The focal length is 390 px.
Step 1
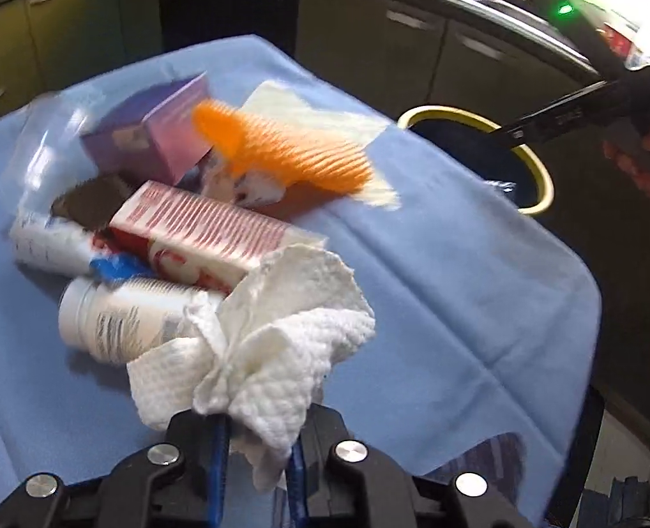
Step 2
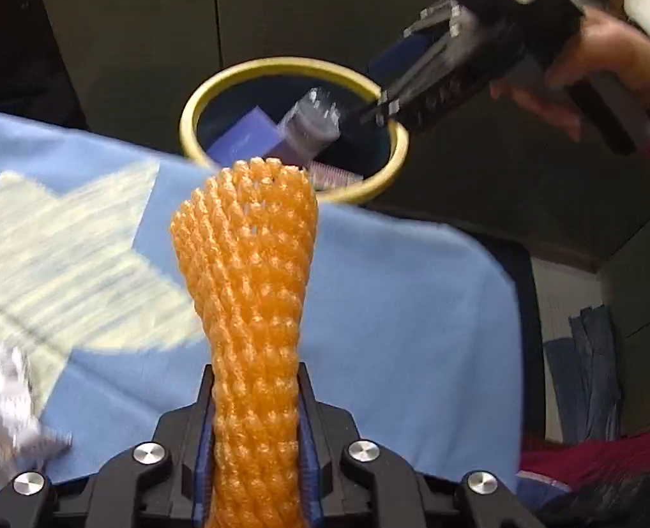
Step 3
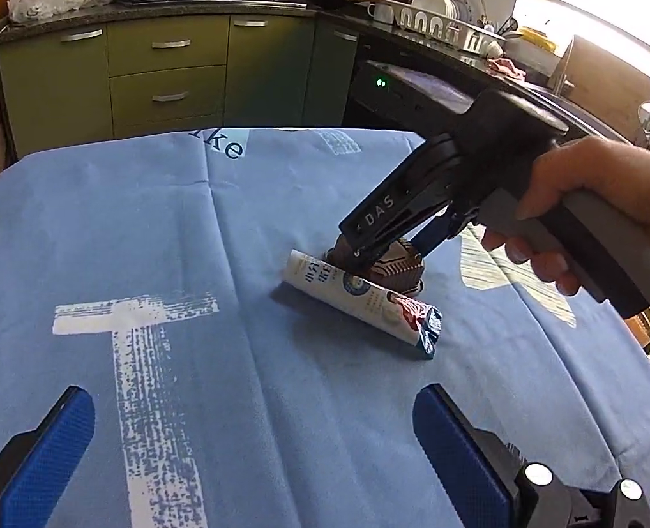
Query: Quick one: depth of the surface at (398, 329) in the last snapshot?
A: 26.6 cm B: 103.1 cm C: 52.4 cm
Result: A
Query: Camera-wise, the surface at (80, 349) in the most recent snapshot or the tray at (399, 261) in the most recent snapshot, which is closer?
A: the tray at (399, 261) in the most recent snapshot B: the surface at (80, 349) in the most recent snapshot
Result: B
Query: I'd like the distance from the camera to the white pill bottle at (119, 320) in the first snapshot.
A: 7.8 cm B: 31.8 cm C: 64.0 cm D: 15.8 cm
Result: D
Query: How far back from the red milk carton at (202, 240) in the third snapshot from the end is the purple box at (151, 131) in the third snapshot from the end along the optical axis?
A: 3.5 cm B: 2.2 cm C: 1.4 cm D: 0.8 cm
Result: A
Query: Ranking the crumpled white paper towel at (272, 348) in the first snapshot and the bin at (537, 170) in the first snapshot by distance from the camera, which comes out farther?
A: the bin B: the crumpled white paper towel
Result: A
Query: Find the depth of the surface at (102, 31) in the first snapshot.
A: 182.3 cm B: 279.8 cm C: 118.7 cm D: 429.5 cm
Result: C
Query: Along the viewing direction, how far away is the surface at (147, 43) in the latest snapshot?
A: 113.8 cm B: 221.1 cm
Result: A
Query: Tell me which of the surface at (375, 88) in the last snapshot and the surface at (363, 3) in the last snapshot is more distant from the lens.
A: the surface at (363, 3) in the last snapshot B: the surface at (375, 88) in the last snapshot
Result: A
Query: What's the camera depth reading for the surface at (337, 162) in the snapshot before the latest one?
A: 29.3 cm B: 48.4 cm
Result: B
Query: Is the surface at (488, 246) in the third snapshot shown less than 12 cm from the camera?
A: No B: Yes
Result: A
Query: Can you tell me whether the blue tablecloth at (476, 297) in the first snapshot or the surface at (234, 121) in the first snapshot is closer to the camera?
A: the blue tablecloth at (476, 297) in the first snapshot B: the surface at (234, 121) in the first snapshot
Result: B
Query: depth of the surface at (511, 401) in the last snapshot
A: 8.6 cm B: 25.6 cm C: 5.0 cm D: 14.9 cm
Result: B
